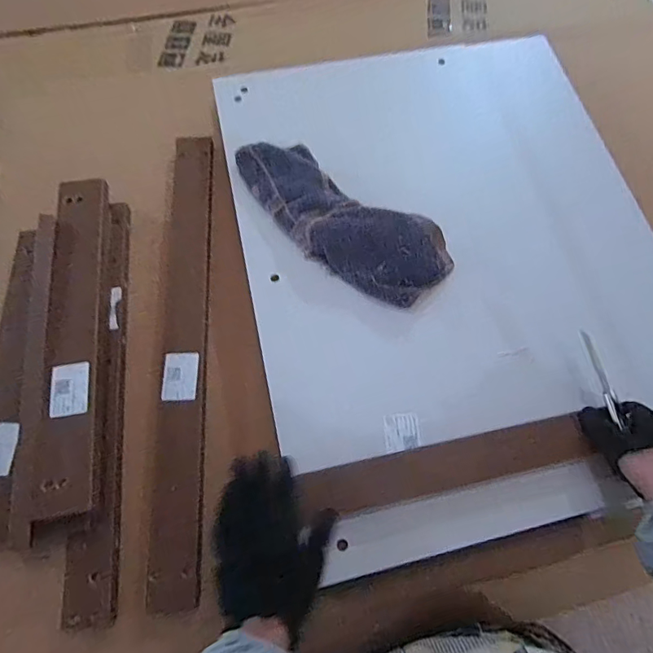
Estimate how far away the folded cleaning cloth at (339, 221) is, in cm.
60.2
